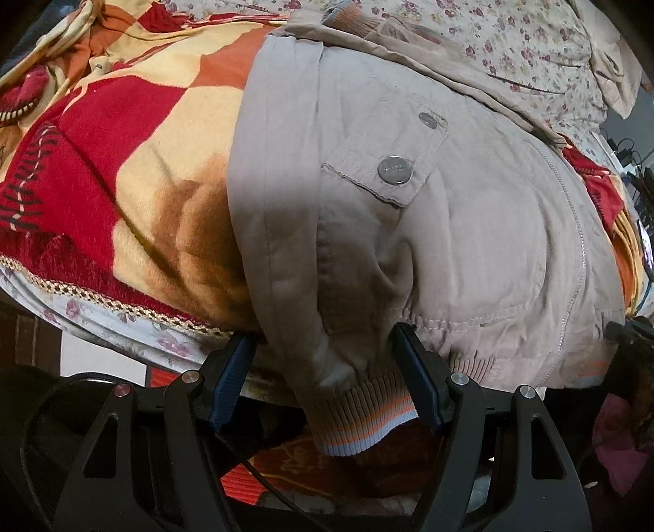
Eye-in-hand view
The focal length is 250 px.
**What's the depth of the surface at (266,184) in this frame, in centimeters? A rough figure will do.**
10

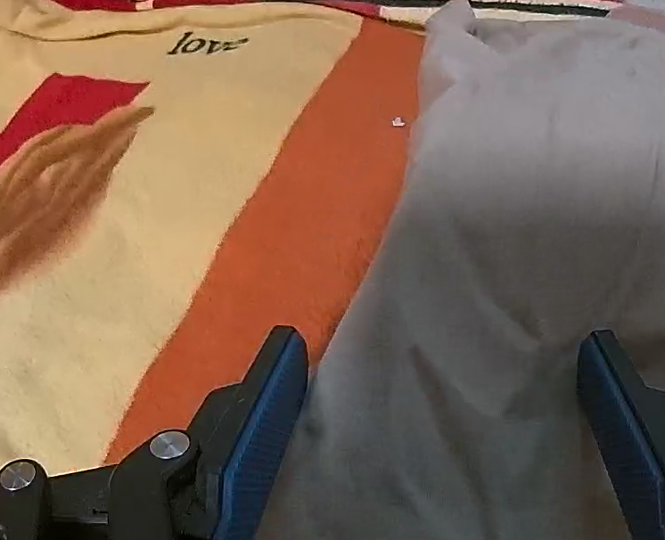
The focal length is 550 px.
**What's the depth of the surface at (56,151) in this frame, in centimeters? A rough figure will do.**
24

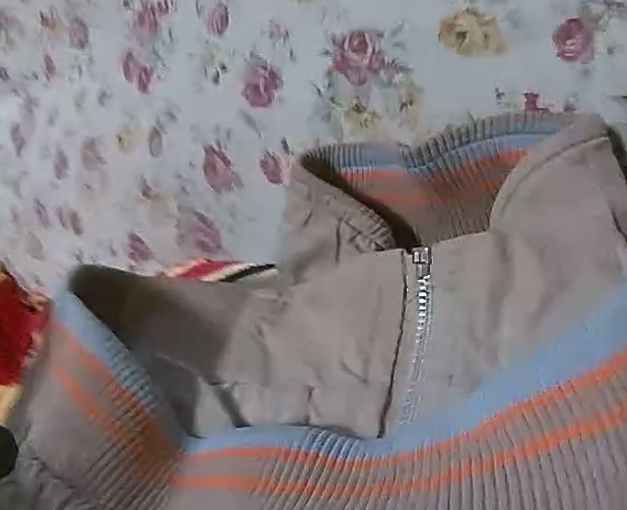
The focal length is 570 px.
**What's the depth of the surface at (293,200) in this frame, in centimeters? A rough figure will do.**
27

